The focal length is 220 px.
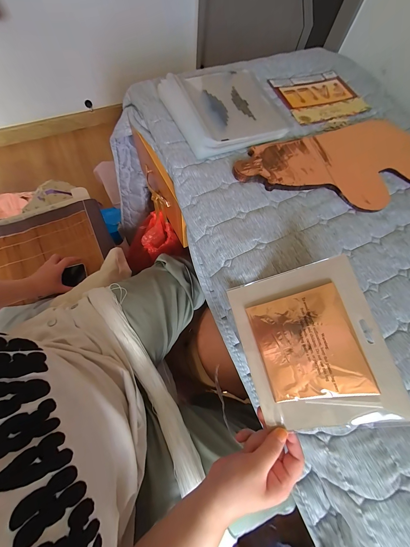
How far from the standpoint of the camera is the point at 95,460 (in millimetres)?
256

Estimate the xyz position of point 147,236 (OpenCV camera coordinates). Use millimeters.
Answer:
(-159, -101, 596)

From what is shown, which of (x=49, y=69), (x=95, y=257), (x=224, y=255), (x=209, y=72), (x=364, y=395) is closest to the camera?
(x=364, y=395)

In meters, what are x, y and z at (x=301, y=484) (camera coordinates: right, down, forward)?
(0.173, 0.377, 0.389)

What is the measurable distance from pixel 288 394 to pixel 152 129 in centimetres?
52.2

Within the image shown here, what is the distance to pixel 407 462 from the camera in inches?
9.72

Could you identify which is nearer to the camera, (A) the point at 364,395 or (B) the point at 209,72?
(A) the point at 364,395

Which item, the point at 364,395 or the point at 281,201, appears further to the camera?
the point at 281,201

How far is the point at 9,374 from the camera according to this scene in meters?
0.234

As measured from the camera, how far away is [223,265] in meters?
0.357

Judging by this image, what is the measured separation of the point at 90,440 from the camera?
0.870ft

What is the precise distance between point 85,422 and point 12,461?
0.081 meters

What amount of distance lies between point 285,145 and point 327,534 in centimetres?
69.7

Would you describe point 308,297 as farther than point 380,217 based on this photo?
No

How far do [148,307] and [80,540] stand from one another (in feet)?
1.120

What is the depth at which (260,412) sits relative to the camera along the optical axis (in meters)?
0.292

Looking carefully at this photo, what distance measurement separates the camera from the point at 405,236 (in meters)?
0.382

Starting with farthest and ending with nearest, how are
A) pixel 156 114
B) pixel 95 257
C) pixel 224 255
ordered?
pixel 95 257, pixel 156 114, pixel 224 255

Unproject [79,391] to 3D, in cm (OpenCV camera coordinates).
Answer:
(-16.9, 15.9, 29.3)

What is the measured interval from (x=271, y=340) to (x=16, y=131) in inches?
67.48

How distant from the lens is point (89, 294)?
1.746ft

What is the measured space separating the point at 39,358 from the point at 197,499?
270 millimetres

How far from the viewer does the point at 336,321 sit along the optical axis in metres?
0.271
